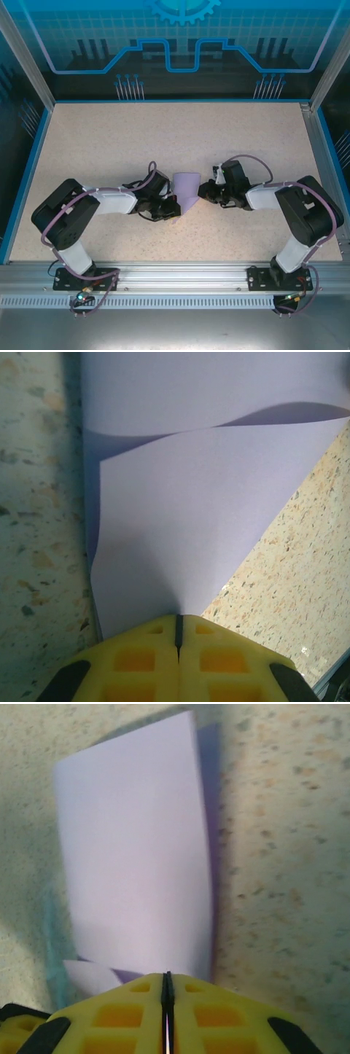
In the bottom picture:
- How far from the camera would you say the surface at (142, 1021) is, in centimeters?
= 6.1
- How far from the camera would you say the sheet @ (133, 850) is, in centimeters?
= 12.0
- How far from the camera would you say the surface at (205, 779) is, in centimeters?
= 9.6
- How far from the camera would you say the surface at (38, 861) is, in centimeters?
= 20.9
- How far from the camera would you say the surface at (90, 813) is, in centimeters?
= 13.3
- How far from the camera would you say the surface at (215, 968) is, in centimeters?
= 10.0
